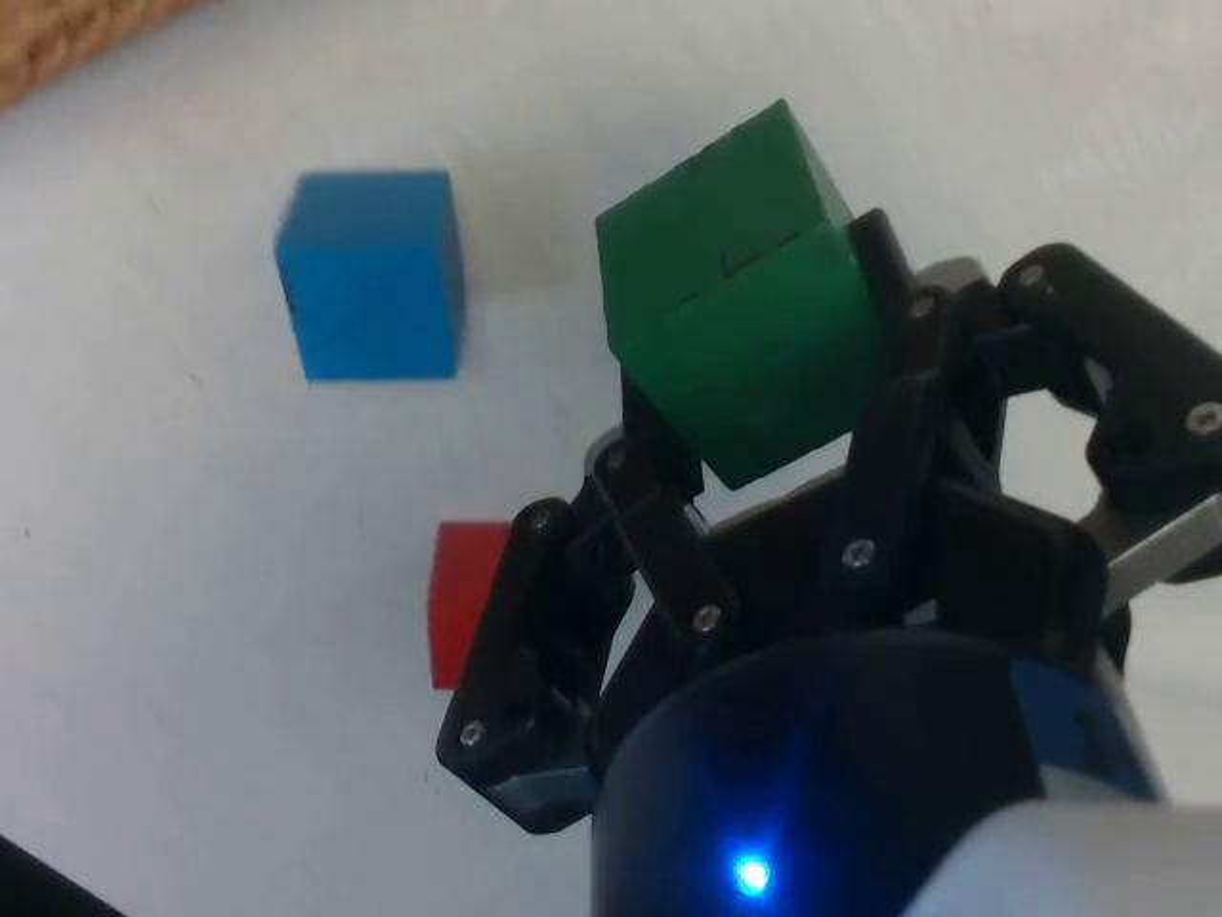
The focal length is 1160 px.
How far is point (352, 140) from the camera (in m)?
0.378
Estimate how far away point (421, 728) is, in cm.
56.5
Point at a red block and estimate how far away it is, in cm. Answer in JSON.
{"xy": [464, 562], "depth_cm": 46.3}
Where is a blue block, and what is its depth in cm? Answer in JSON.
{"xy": [367, 243], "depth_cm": 34.7}
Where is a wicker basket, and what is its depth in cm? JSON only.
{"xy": [48, 37], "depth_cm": 29.5}
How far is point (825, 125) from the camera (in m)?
0.377
